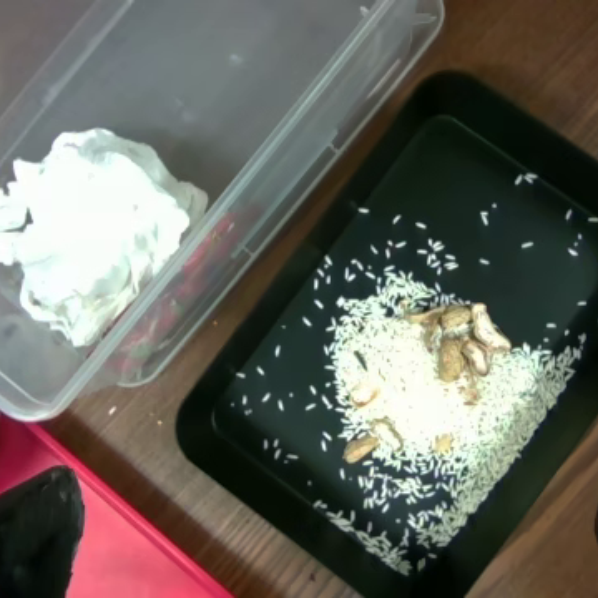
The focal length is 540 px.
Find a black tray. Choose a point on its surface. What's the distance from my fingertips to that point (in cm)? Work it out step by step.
Where the fingertips would meet: at (337, 495), depth ≈ 9.5 cm
Black tray: at (455, 150), depth ≈ 33.7 cm
Ahead = object depth - fingertip depth = 33.7 - 9.5 = 24.2 cm
Right of the fingertips ≈ 7.3 cm
Down from the fingertips ≈ -12.7 cm
Distance = √(ahead² + right² + down²) = √(24.2² + 7.3² + (-12.7)²) = 28.3 cm
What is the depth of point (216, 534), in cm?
33.5
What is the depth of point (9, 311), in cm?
32.8
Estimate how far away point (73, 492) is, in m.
0.093
